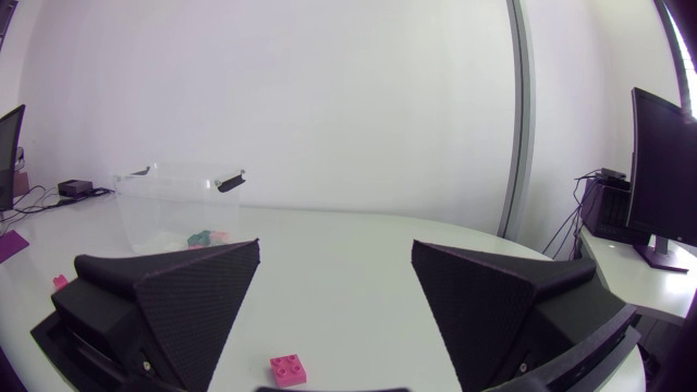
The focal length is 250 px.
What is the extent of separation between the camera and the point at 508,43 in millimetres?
716

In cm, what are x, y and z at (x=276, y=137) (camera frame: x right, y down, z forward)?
(-20.2, -14.8, 77.4)

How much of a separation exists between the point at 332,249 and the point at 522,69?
0.735 metres

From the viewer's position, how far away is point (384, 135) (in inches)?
30.93

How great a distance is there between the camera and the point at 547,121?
791 mm

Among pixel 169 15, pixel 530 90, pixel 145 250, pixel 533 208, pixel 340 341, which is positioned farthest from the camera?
pixel 533 208

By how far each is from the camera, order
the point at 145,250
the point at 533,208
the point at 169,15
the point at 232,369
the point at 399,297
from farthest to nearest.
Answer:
the point at 533,208 > the point at 169,15 > the point at 145,250 > the point at 399,297 > the point at 232,369

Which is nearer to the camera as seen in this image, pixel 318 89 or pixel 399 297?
pixel 399 297

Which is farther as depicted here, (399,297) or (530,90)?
(530,90)

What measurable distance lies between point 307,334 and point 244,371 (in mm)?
102

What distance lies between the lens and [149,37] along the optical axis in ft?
2.143

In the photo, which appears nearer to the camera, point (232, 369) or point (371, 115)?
point (232, 369)

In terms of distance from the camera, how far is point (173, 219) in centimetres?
38.2

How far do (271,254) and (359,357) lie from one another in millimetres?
307

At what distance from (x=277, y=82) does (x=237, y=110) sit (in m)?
0.160

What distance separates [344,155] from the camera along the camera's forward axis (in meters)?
0.795

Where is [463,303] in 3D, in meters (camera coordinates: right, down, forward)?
(0.038, 0.037, 0.063)

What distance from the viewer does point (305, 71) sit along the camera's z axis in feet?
2.400

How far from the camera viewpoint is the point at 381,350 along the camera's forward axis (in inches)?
10.09

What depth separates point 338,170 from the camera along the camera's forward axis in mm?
804

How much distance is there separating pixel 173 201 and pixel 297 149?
46.9 centimetres

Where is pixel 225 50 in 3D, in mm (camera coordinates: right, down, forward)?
(-386, -456, 699)

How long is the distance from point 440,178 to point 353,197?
31.7 cm
